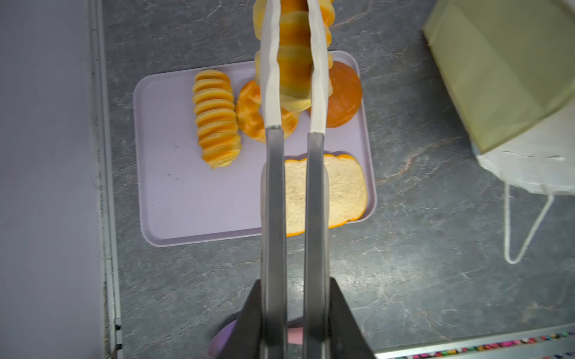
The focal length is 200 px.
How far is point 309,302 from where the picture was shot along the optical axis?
0.067 meters

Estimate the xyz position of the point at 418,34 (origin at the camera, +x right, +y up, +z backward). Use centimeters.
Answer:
(22.4, 23.5, -35.6)

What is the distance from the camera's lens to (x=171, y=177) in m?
0.341

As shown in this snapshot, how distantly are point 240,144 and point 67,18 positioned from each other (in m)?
0.359

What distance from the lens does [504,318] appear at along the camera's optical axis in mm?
321

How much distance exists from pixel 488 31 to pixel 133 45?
0.530m

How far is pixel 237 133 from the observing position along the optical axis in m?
0.319

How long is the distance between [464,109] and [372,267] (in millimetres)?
256

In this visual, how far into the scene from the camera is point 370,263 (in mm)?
329

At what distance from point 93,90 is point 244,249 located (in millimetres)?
377

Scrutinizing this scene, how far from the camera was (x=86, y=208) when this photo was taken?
1.163 ft

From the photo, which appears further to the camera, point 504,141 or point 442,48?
point 442,48

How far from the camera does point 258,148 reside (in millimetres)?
341

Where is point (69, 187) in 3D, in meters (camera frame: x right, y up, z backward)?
(-0.363, -0.016, -0.331)

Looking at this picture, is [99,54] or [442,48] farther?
[99,54]

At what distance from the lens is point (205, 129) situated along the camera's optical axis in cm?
30.6
